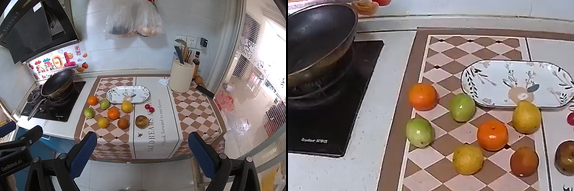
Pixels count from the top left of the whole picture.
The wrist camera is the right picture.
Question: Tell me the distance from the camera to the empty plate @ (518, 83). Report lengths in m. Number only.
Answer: 0.698

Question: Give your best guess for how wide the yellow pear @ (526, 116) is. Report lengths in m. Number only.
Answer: 0.060

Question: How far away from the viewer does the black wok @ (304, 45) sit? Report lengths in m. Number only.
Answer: 0.739

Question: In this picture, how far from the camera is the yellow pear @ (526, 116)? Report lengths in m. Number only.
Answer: 0.572

